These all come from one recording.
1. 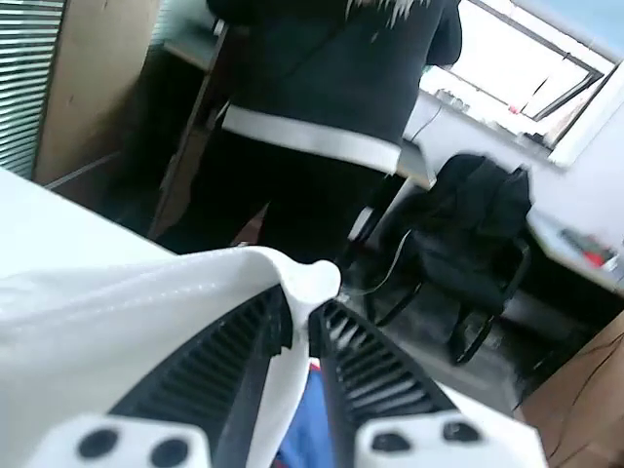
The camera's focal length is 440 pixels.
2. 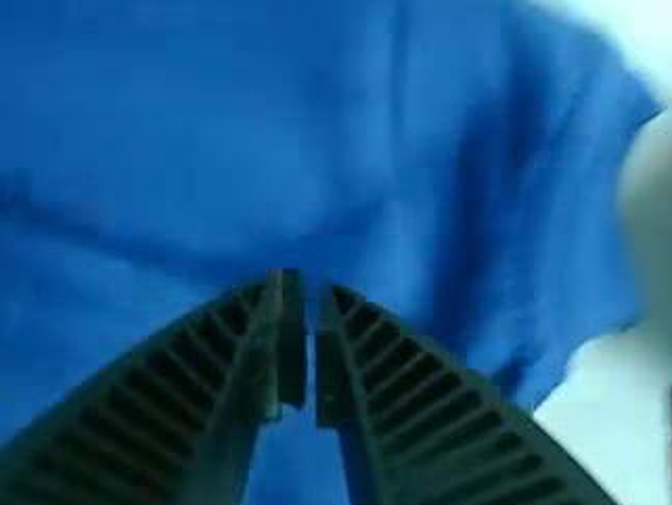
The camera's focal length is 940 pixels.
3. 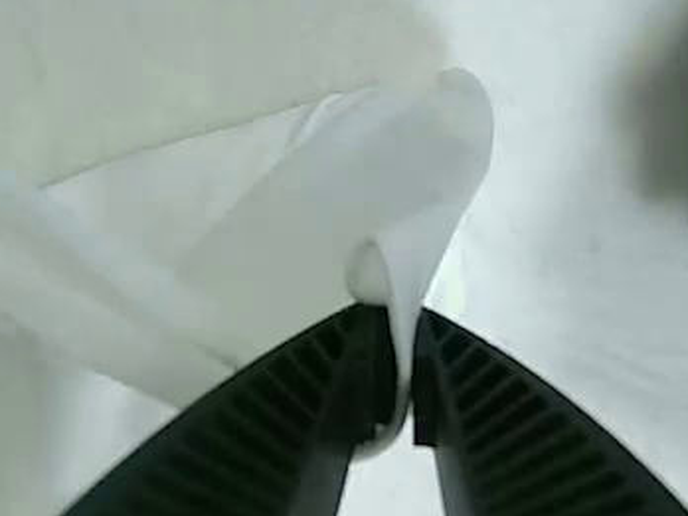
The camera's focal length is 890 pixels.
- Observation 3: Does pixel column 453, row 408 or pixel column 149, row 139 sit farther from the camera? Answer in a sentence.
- It would be pixel column 149, row 139.
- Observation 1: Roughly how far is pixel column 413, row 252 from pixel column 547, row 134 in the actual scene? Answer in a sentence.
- I'd say 1.04 metres.
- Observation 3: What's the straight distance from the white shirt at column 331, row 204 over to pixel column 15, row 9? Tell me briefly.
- Looks like 0.11 metres.
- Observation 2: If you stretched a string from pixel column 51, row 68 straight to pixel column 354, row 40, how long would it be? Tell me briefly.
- roughly 0.06 metres
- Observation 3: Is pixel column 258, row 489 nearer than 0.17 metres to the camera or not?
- yes
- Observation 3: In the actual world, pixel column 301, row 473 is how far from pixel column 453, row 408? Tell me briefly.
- Straight line: 0.02 metres.
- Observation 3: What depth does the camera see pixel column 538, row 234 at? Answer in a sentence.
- The depth is 0.23 metres.
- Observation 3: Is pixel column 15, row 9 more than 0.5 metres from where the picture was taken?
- no
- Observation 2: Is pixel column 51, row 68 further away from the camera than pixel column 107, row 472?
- yes
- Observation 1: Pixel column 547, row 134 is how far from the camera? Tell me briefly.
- About 2.33 metres from the camera.
